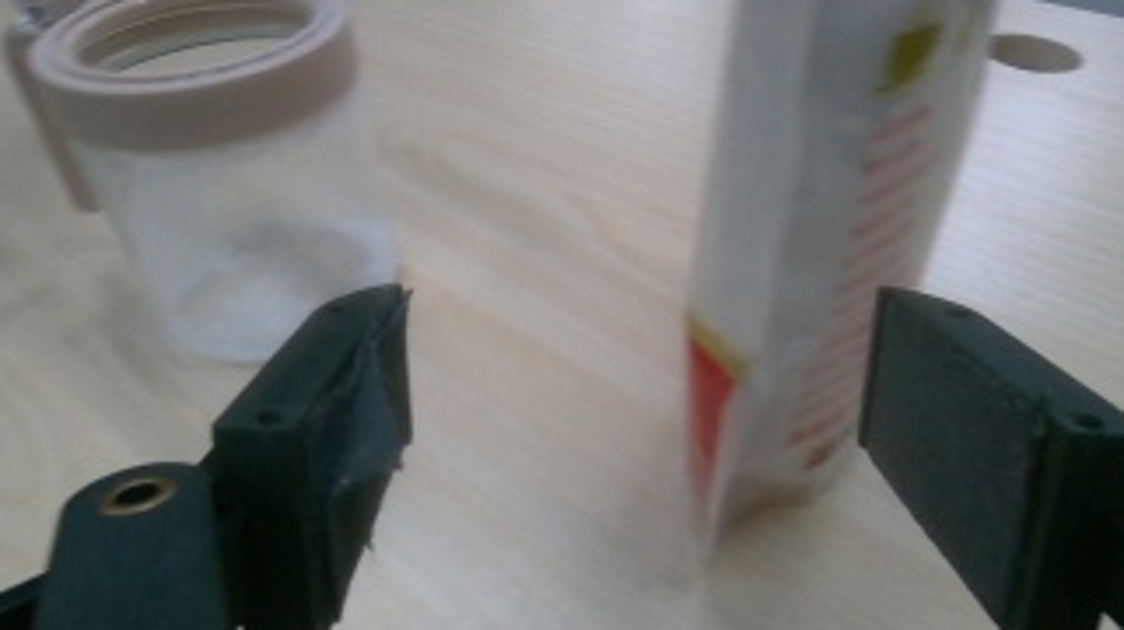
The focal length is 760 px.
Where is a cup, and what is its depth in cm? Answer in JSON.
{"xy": [194, 75], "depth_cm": 17.5}
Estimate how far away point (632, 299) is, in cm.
25.2
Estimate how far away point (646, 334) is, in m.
0.239
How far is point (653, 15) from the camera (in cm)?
43.7
